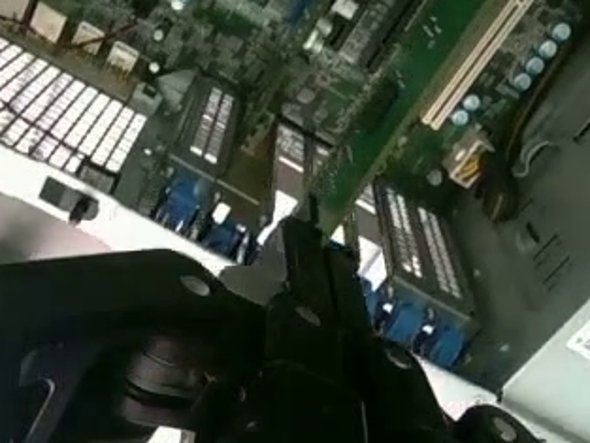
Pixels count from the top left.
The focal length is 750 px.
From the lens, the spot at <328, 340> is about 11.9 centimetres away.
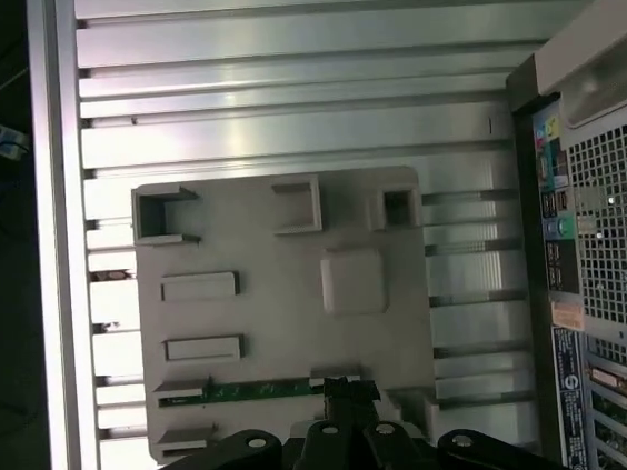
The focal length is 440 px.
From the lens, the spot at <357, 126> is about 34.4 centimetres away.
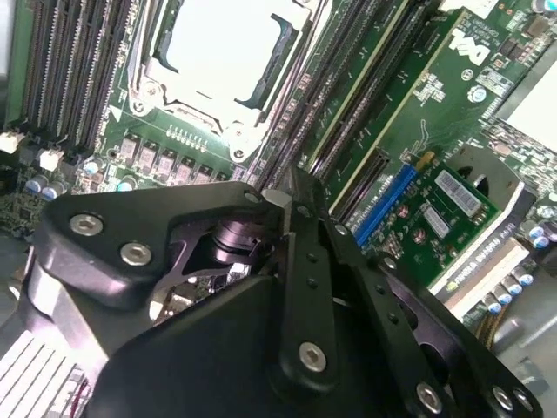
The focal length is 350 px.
From the lens, the spot at <506, 374> is about 9.0 centimetres away.
